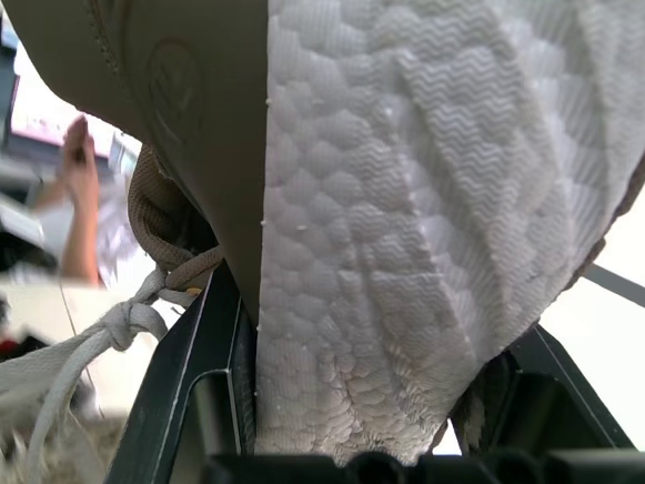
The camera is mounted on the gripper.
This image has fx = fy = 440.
The surface at [318, 354] has a depth from the camera of 6 centimeters.
From the surface at [318, 354] to the surface at [442, 59] it is 5 centimeters.
The depth of the surface at [439, 112] is 6 centimeters.
